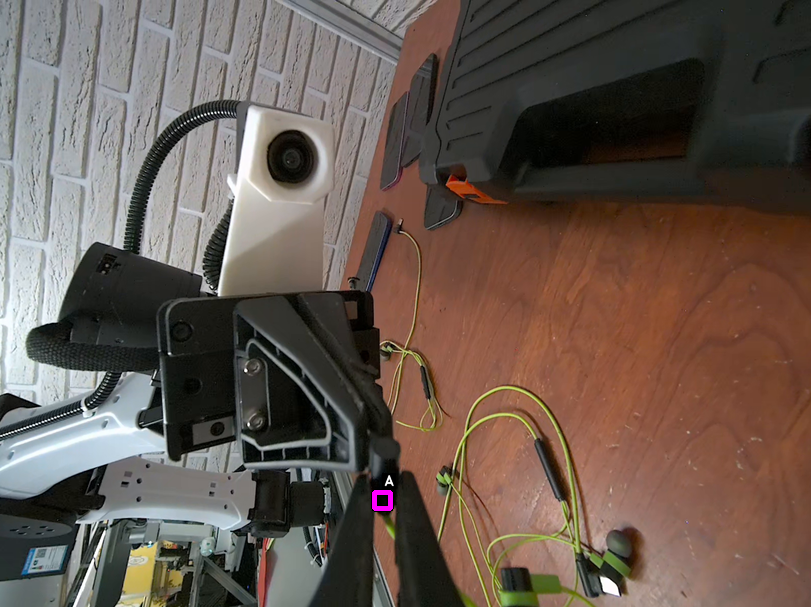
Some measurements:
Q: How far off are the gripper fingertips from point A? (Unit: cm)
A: 0.7 cm
